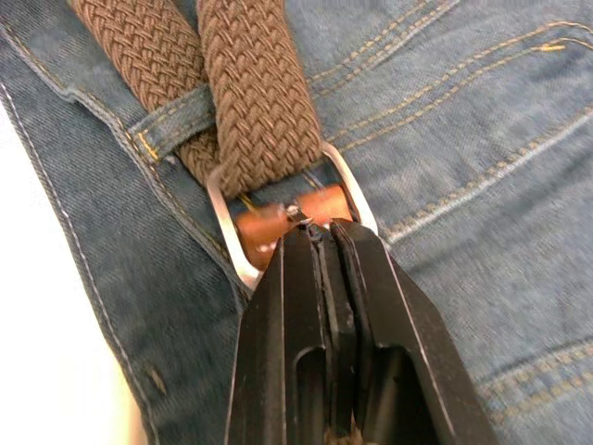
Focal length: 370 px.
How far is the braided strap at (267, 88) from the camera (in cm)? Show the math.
Real size ~ 3.0 cm
Edge pixels: (214, 97), (306, 83)
Apparent size = sqrt((306 - 214)**2 + (97 - 83)**2) = 93 px
Depth = focal length * real size / apparent size = 370 * 3.0 / 93 = 11.9 cm
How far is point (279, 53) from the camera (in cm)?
11.7
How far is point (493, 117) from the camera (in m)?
0.132
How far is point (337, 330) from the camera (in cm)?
6.0
